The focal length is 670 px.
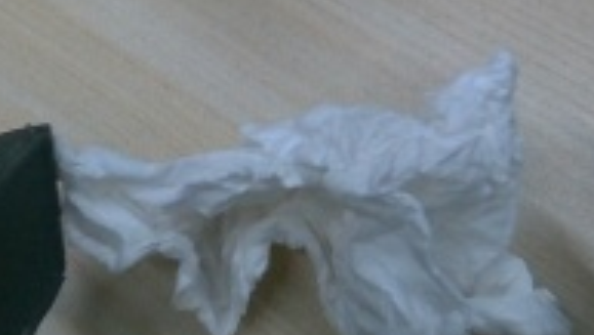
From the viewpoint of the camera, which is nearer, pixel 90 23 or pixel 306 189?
pixel 306 189

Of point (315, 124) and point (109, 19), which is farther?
point (109, 19)

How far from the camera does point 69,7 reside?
0.126 meters

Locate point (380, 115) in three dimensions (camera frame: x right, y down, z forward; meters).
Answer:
(0.011, -0.007, 0.085)

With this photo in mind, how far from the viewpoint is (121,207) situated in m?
0.090

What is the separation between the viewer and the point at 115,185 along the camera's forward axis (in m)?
0.088

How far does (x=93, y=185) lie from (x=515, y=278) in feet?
0.183

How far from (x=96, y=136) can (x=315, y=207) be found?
0.168 feet

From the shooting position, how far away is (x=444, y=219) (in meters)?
0.085

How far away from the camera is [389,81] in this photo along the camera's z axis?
0.121 meters

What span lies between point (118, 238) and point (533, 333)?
5.4 cm

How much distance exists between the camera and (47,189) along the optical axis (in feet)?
0.272

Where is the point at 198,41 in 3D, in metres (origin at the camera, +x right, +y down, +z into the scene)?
(-0.018, -0.024, 0.123)

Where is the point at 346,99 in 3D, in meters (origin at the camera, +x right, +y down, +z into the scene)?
(0.009, -0.012, 0.120)

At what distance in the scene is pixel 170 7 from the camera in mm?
126

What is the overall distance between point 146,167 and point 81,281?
0.033 metres

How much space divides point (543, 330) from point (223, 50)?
72mm

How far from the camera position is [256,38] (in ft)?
0.406

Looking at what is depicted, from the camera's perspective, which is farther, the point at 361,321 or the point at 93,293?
the point at 93,293

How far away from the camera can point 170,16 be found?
12.5 centimetres

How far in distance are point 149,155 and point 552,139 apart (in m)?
0.070
